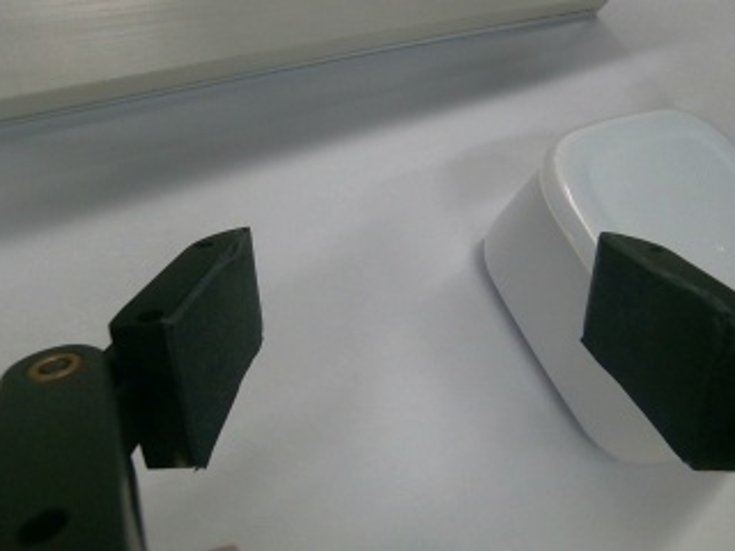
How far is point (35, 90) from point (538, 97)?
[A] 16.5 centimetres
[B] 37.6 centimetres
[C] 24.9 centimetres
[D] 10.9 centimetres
C
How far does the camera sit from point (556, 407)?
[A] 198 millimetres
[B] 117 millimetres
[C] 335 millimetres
A
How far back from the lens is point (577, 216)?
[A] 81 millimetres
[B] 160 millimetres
B
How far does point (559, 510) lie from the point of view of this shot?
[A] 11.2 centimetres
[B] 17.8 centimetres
B
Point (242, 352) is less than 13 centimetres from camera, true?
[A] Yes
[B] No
A
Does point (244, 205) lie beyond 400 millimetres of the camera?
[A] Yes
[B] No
B
